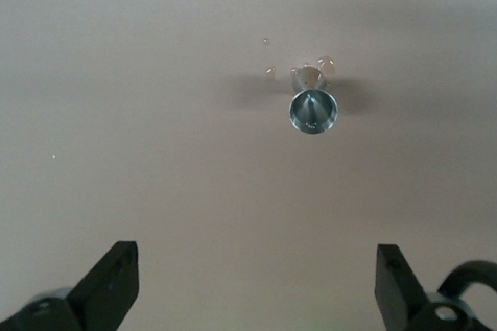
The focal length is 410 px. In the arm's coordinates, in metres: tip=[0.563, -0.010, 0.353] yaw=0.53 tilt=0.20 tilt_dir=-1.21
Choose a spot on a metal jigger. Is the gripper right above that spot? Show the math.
Metal jigger: at (313, 111)
Going straight down, the gripper lands at: (283, 77)
Offset right in the picture ~ 0.035 m
Offset up in the picture ~ -0.012 m
Picture right, in the arm's axes = (cos(yaw), sin(yaw)) = (cos(0.53), sin(0.53)) = (0.863, 0.506)
Picture up, in the arm's axes = (-sin(yaw), cos(yaw)) = (-0.506, 0.863)
Move = offset right * picture right + offset up * picture up = 0.035 * (0.863, 0.506) + (-0.012) * (-0.506, 0.863) = (0.036, 0.007) m
Target = tip + move = (0.563, -0.010) + (0.036, 0.007) = (0.599, -0.003) m
Length of the move = sqrt(0.036**2 + 0.007**2) = 0.037 m
Lined up (within 0.02 m)? 0.037 >= 0.02, so no
